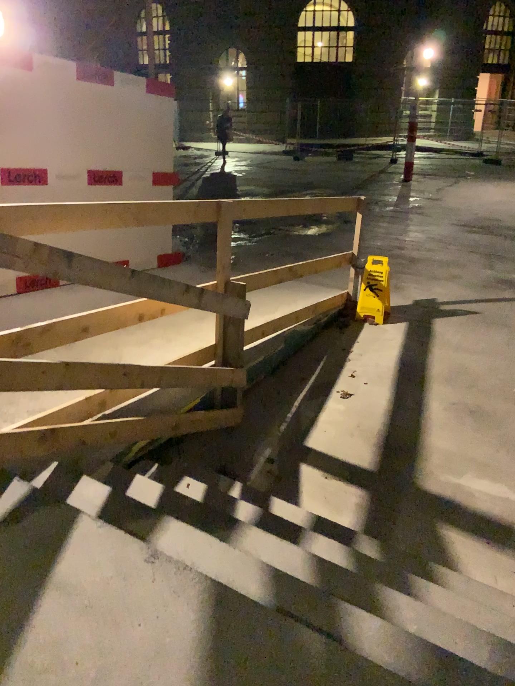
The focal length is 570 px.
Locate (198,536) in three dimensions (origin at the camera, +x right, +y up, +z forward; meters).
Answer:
(-0.22, -0.76, 2.16)

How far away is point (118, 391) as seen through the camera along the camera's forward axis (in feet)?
9.57

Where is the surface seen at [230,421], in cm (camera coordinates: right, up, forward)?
(-17, -57, 383)

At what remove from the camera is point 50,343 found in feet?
10.0

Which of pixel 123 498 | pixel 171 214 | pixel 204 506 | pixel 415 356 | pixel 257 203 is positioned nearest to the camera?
pixel 123 498

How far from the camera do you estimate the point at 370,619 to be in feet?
5.87

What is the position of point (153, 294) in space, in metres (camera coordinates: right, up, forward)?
(-0.52, 0.21, 2.86)

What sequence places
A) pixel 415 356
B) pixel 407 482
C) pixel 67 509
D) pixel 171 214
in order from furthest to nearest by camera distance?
pixel 415 356, pixel 407 482, pixel 171 214, pixel 67 509

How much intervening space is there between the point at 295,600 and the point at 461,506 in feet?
5.66

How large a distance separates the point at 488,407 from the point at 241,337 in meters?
1.87

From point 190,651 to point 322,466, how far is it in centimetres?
218

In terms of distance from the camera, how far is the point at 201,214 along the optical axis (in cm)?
337

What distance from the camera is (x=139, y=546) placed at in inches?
72.4

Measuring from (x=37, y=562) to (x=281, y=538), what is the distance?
1030 millimetres

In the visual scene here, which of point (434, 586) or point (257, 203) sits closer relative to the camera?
point (434, 586)

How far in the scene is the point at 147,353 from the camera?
12.9 feet

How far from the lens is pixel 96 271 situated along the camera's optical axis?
2.50m

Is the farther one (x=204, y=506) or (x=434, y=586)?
(x=204, y=506)

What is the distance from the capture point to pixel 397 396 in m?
4.34

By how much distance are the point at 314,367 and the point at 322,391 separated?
36 cm

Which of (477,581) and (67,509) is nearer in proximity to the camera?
(67,509)

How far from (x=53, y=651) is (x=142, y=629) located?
0.75 ft

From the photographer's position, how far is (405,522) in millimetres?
3094
